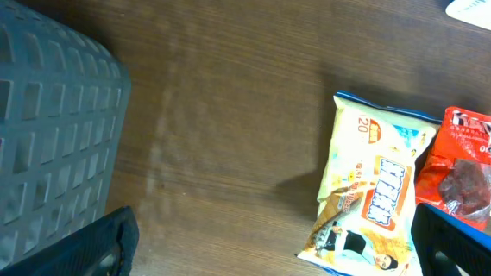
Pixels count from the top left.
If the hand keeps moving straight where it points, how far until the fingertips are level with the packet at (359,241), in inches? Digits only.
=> 6.0
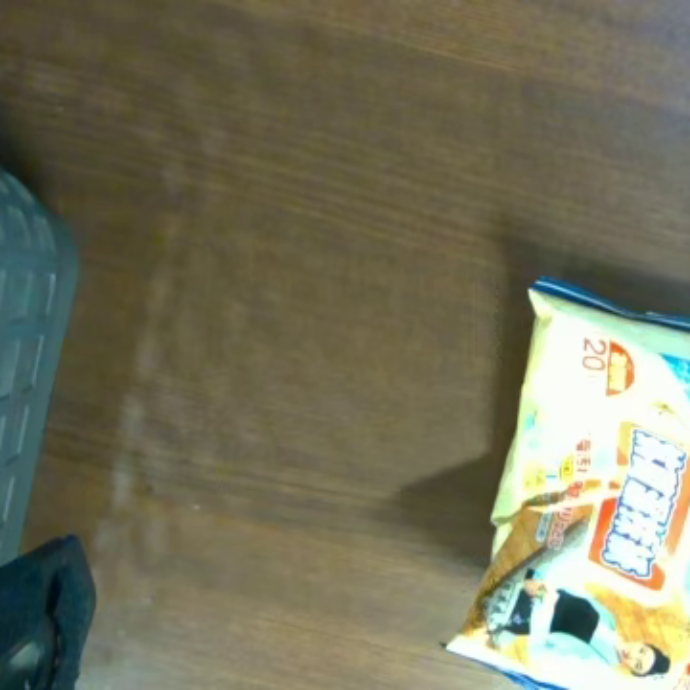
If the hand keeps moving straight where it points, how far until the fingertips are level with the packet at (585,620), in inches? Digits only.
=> 5.9
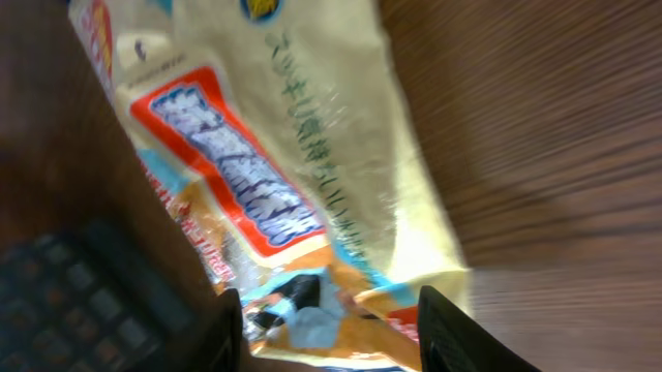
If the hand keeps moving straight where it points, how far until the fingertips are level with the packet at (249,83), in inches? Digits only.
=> 2.2
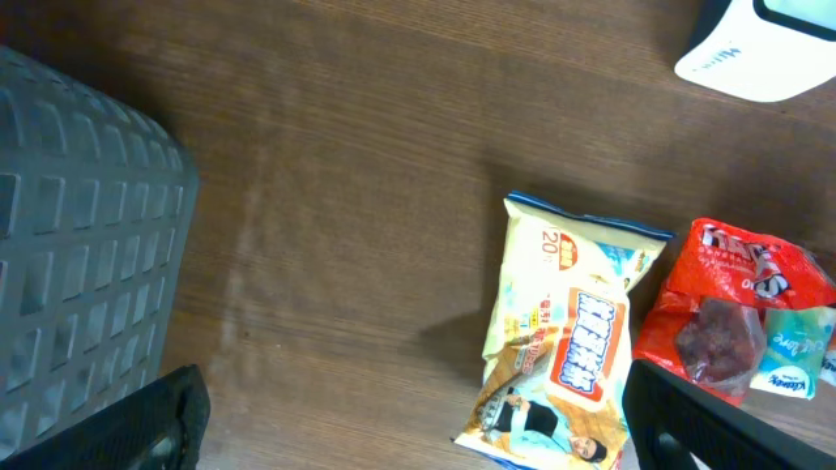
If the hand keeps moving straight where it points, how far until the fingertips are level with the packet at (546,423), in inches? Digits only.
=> 5.8
